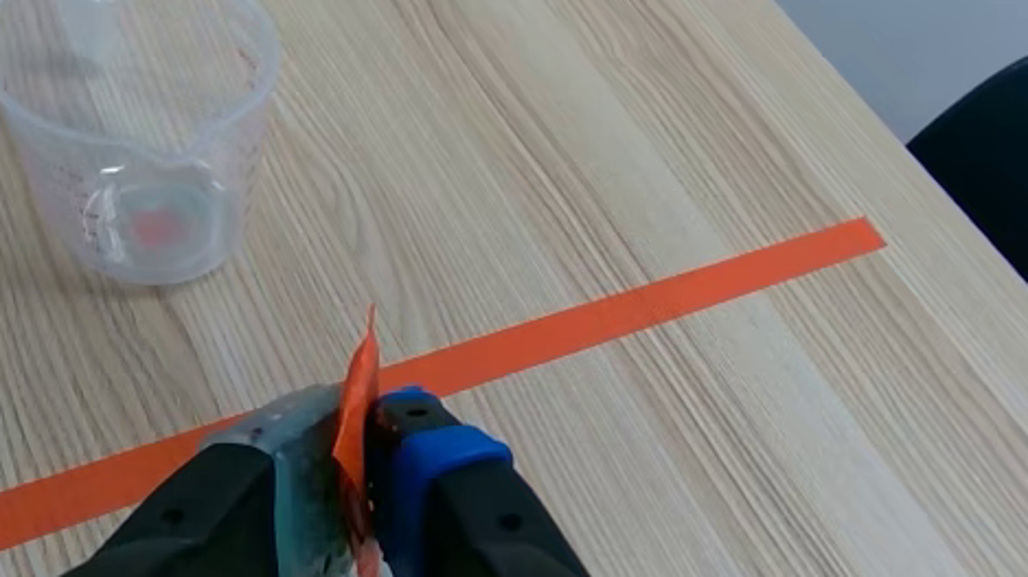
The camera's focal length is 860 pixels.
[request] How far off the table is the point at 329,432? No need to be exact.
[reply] 18 cm.
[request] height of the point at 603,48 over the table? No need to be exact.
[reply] 0 cm.
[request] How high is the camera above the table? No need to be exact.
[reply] 29 cm.
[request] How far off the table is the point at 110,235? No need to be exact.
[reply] 4 cm.
